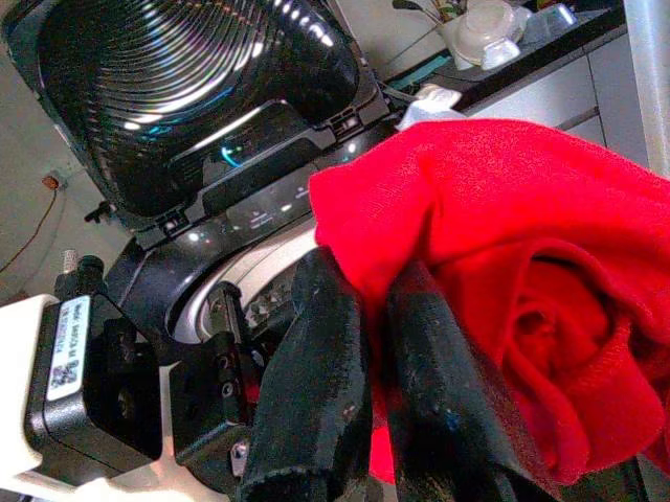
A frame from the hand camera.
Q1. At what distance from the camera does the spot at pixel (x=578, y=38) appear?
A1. ~67.5 cm

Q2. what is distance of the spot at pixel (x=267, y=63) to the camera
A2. ~62.5 cm

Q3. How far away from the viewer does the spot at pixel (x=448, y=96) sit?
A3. ~75.5 cm

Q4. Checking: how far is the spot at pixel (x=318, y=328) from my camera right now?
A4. ~6.6 cm

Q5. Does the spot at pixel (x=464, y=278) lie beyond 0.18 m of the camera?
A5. no

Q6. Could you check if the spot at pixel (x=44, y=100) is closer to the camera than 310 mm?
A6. no

